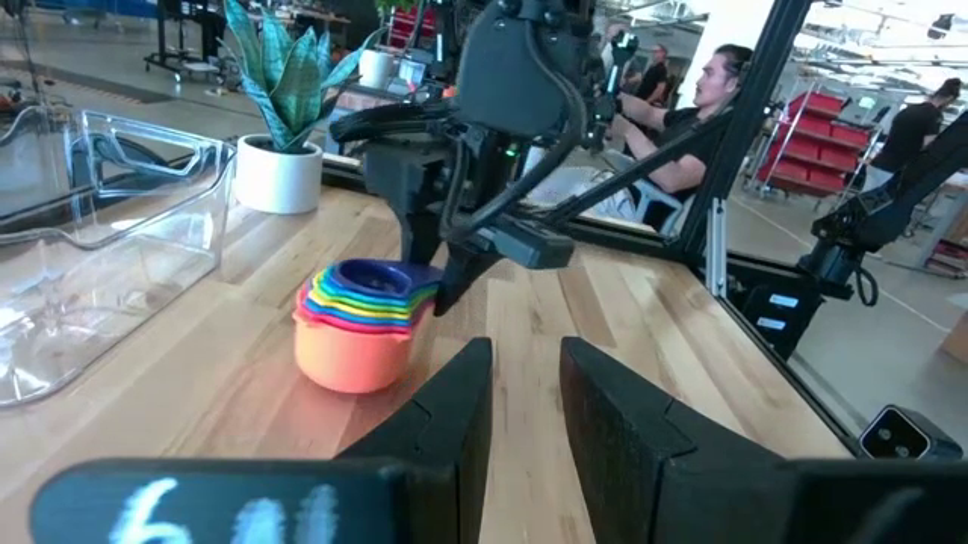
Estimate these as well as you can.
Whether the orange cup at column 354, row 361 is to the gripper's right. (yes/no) No.
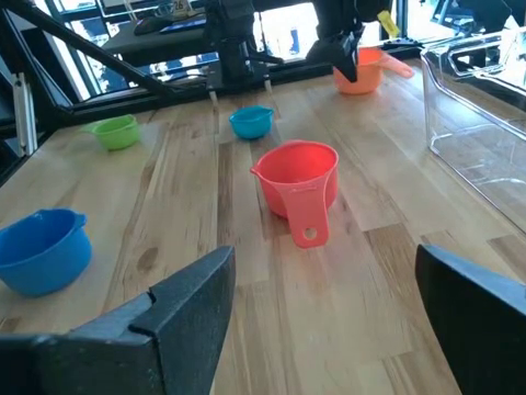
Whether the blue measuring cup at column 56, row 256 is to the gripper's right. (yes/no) No.
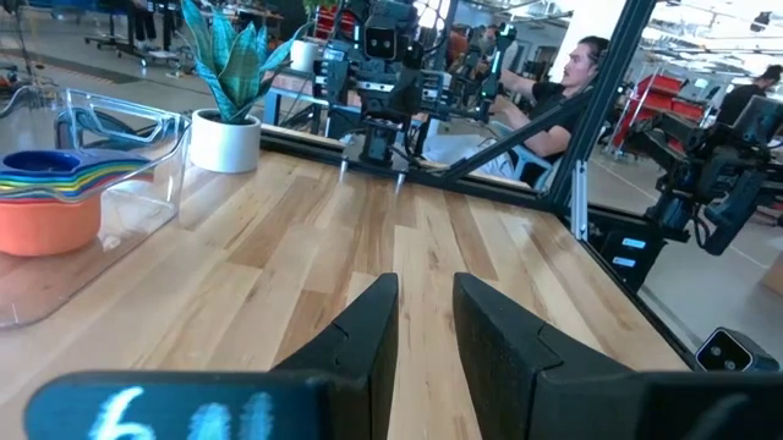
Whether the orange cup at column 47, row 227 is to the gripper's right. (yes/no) No.
